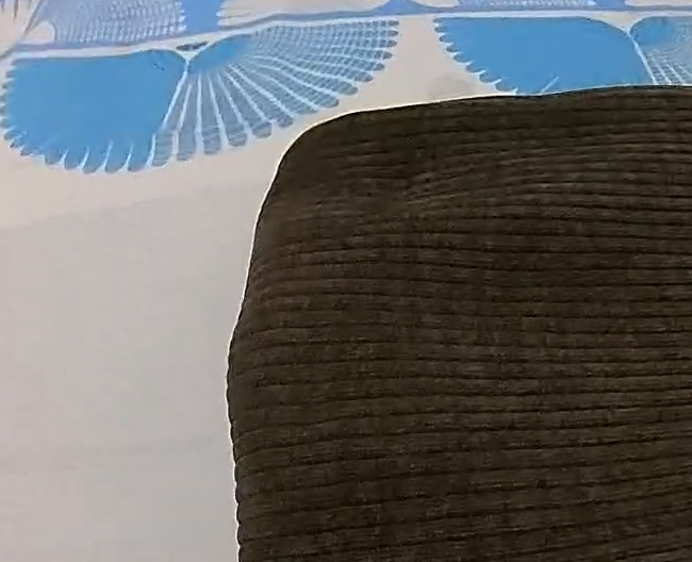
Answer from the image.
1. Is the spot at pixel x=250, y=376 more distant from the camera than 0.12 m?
yes
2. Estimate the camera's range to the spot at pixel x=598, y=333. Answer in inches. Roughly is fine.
roughly 10 in
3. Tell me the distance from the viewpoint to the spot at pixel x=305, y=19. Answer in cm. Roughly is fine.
roughly 56 cm
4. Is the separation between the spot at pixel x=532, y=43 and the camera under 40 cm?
no
